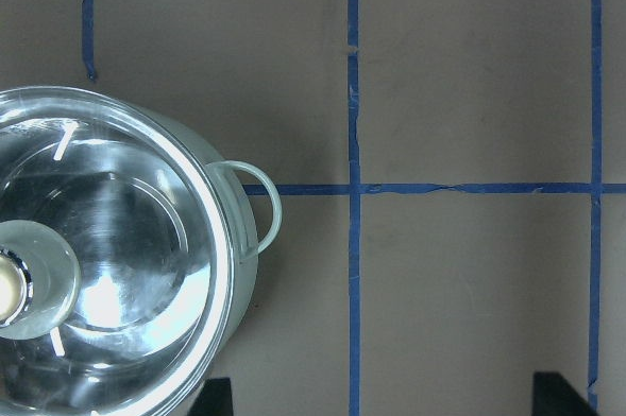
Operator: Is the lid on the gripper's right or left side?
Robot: left
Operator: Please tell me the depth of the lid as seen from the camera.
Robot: around 16.5 inches
